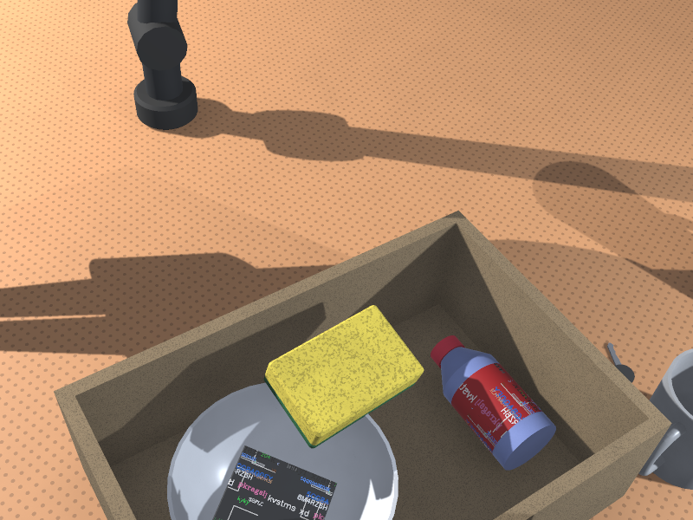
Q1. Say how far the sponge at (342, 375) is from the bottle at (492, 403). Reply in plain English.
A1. Roughly 0.137 metres.

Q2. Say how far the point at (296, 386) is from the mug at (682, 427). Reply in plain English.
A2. Roughly 0.311 metres.

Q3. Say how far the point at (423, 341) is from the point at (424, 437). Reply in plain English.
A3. Roughly 0.105 metres.

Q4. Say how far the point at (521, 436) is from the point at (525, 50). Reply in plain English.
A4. Roughly 0.652 metres.

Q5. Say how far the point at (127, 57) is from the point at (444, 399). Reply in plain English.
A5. Roughly 0.639 metres.

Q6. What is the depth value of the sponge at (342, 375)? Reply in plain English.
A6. I'd estimate 0.652 metres.

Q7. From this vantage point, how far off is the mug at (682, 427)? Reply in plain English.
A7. 0.664 metres, roughly.

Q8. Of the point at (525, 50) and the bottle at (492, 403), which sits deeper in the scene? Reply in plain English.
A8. The point at (525, 50) sits farther back.

